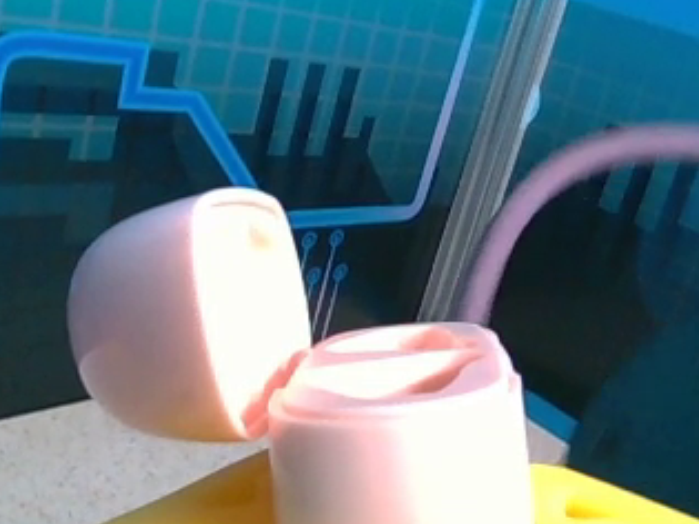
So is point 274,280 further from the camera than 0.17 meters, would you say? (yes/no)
No.

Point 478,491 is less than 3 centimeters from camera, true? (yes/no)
No.

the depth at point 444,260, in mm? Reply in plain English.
The z-distance from the camera to point 444,260 is 984 millimeters.

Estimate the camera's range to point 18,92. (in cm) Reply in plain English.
Point 18,92 lies at roughly 57 centimeters from the camera.

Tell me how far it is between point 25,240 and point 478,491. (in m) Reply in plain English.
Going straight from point 25,240 to point 478,491 covers 0.61 meters.

